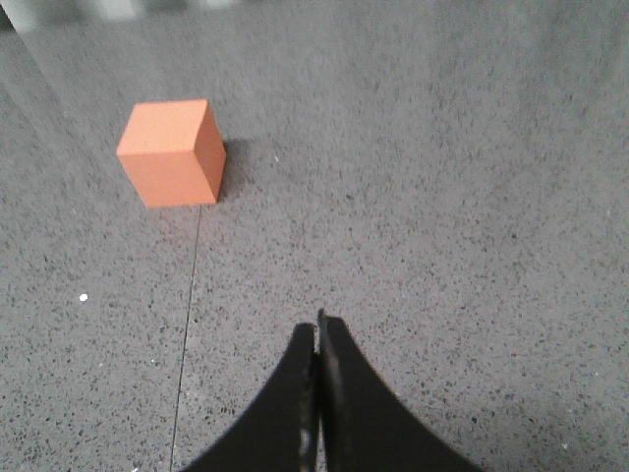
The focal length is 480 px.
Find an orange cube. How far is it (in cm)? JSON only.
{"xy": [171, 149], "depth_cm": 36.0}
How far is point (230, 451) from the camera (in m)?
0.066
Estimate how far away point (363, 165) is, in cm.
41.4
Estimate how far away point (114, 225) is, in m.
0.400
